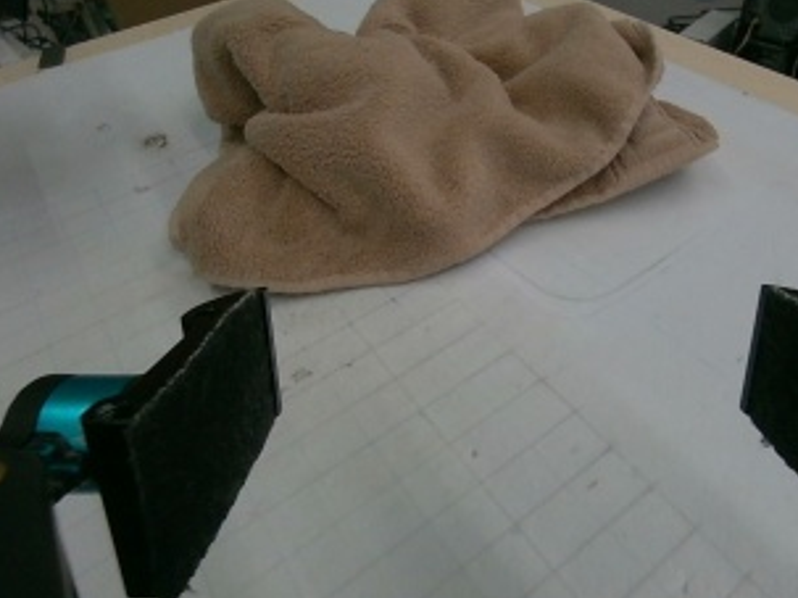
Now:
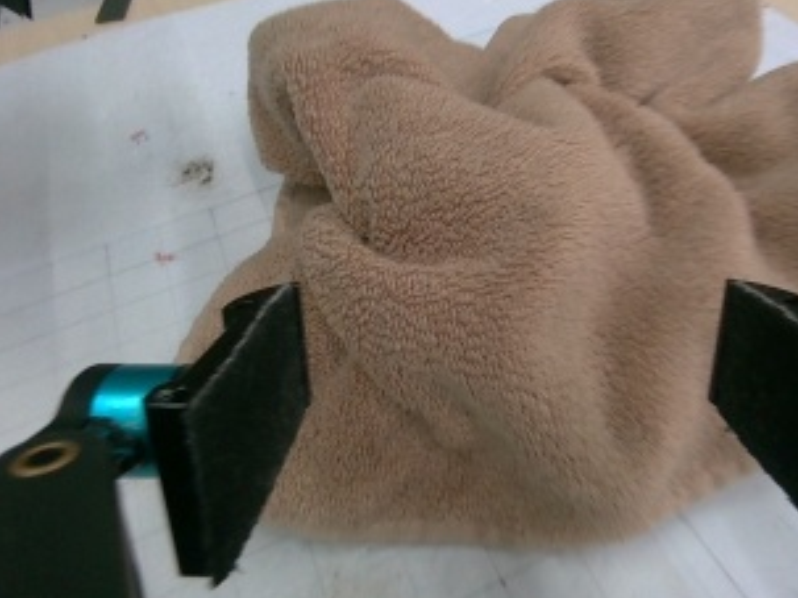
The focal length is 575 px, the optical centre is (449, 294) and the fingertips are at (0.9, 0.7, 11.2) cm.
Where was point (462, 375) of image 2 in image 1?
[348, 158]
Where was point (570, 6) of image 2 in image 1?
out of view
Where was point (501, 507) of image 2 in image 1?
[386, 258]
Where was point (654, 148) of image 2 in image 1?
[447, 57]
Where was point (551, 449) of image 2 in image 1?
[401, 190]
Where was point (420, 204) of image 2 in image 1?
[315, 83]
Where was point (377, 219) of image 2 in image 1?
[293, 99]
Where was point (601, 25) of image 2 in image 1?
[415, 4]
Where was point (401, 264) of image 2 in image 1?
[309, 113]
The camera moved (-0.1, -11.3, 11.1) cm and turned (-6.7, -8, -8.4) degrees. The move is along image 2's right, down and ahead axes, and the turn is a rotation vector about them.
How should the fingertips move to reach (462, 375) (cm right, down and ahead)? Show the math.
Match in image 1: (348, 158)
Lens distortion: small
Without the rotation = (348, 158) rotated by (6.7, 8, 8.4) degrees = (453, 79)
Shift in y = 79 - 375 = -296 px
Pixels from centre = 79 - 294 = -215 px
Depth = (focal length * move down - pixels from centre * move ahead) / shift = (575 * (-11.3) - (-215) * 11.1) / (-296) = (-6497.5 - (-2386.5)) / (-296) = -4111 / (-296) = 13.9 cm
Right of the camera = (x - centre x) * depth / focal length = (462 - 449) * 13.9 / 575 = 0.3 cm
Down from the camera = (y - centre y) * depth / focal length = (375 - 294) * 13.9 / 575 = 2.0 cm
From the fingertips = (right, down, depth) - fingertips = (0.3, 2.0, 13.9) - (0.9, 0.7, 11.2) = (-0.6, 1.3, 2.7) cm
Would closing now pinch that exact spot? no
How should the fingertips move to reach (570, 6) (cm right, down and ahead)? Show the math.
Match in image 1: out of view, so can't triangulate
Estimated depth ≈ 20.6 cm
Right of the camera = (x - centre x) * depth / focal length = (570 - 449) * 20.6 / 575 = 4.3 cm
Down from the camera = (y - centre y) * depth / focal length = (6 - 294) * 20.6 / 575 = -10.3 cm
From the fingertips = (right, down, depth) - fingertips = (4.3, -10.3, 20.6) - (0.9, 0.7, 11.2) = (3.4, -11.0, 9.4) cm
Would closing now pinch that exact spot? no
